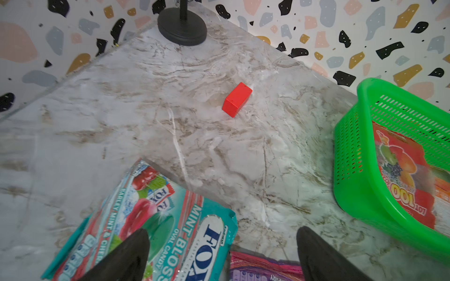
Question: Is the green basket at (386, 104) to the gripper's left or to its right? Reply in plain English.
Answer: My answer: right.

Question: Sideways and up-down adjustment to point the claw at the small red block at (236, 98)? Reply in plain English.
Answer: Correction is 1.0 inches right and 1.3 inches up.

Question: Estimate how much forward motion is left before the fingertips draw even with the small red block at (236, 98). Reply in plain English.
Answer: 8.7 inches more.

